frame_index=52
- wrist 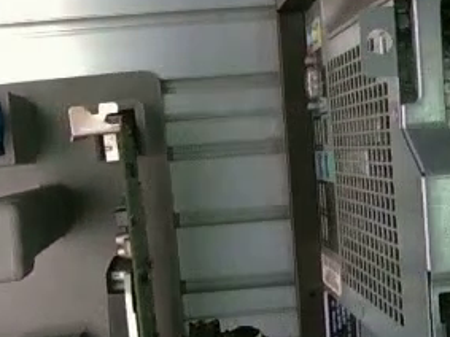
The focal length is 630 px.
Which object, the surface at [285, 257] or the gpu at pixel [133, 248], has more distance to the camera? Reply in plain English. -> Between the surface at [285, 257] and the gpu at pixel [133, 248], the object deeper in the scene is the surface at [285, 257].
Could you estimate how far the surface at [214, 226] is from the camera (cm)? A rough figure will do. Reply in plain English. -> In this image, the depth of the surface at [214, 226] is roughly 38 centimeters.
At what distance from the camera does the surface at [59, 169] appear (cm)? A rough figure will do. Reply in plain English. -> The distance from the camera to the surface at [59, 169] is 36 centimeters.
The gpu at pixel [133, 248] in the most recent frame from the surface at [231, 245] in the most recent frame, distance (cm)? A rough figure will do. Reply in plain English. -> distance from the gpu at pixel [133, 248] in the most recent frame to the surface at [231, 245] in the most recent frame is roughly 10 centimeters
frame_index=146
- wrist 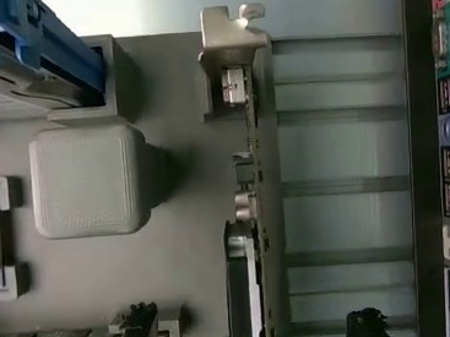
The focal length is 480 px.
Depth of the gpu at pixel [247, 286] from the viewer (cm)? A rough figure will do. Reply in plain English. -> The gpu at pixel [247, 286] lies at roughly 19 centimeters from the camera.
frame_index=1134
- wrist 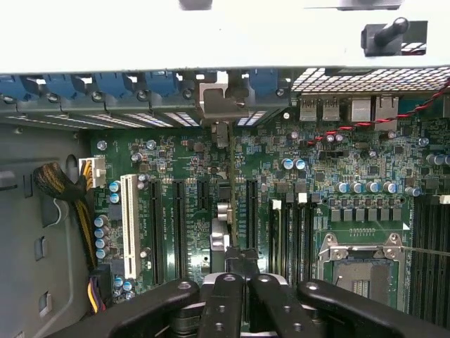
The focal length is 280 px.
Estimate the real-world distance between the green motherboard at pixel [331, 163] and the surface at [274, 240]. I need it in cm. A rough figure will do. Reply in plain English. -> Straight-line distance, the green motherboard at pixel [331, 163] to the surface at [274, 240]: 8 centimeters.
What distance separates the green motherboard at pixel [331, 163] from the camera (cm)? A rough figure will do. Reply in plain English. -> Seen from the camera, the green motherboard at pixel [331, 163] lies at a depth of 23 centimeters.
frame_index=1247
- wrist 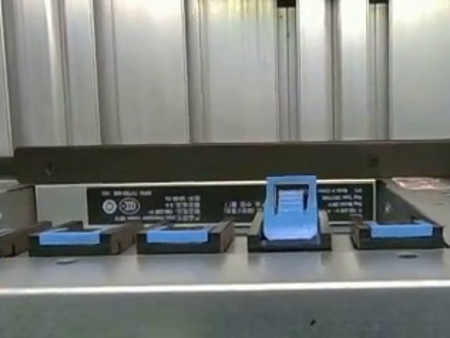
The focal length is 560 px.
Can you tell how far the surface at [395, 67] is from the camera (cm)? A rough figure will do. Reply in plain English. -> Relative to the camera, the surface at [395, 67] sits at a depth of 24 centimeters.
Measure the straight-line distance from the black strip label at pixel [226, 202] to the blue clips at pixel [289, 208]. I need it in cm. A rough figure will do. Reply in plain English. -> The black strip label at pixel [226, 202] and the blue clips at pixel [289, 208] are 12 centimeters apart.
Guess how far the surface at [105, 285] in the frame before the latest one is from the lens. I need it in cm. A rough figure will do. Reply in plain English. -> Seen from the camera, the surface at [105, 285] in the frame before the latest one lies at a depth of 23 centimeters.
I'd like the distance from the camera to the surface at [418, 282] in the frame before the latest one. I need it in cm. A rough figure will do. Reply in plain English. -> In camera coordinates, the surface at [418, 282] in the frame before the latest one has a depth of 24 centimeters.
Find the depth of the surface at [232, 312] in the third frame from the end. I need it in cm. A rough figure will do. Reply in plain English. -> The distance from the camera to the surface at [232, 312] in the third frame from the end is 19 centimeters.
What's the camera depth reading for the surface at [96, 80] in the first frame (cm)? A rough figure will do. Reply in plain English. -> The surface at [96, 80] in the first frame lies at roughly 36 centimeters from the camera.
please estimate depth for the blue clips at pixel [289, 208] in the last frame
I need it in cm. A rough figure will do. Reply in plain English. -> The camera sees the blue clips at pixel [289, 208] in the last frame at a depth of 11 centimeters.
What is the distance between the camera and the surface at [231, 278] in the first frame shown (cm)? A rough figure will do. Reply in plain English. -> The surface at [231, 278] in the first frame shown appears at a camera distance of 38 centimeters.
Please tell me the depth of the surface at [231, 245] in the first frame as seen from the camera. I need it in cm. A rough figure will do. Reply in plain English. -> The camera is separated from the surface at [231, 245] in the first frame by 38 centimeters.
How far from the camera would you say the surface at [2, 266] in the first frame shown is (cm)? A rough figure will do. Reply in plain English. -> The camera's distance to the surface at [2, 266] in the first frame shown comes out to 22 centimeters.
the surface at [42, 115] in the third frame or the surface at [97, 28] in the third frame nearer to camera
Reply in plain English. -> Between the surface at [97, 28] in the third frame and the surface at [42, 115] in the third frame, the nearer to the camera turns out to be the surface at [97, 28] in the third frame.
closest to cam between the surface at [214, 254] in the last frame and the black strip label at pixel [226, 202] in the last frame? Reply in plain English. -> Measured from the camera, the closer of the surface at [214, 254] in the last frame and the black strip label at pixel [226, 202] in the last frame is the surface at [214, 254] in the last frame.
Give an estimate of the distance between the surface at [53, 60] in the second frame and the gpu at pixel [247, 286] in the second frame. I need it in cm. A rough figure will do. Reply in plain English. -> The real-world distance between the surface at [53, 60] in the second frame and the gpu at pixel [247, 286] in the second frame is approximately 11 centimeters.
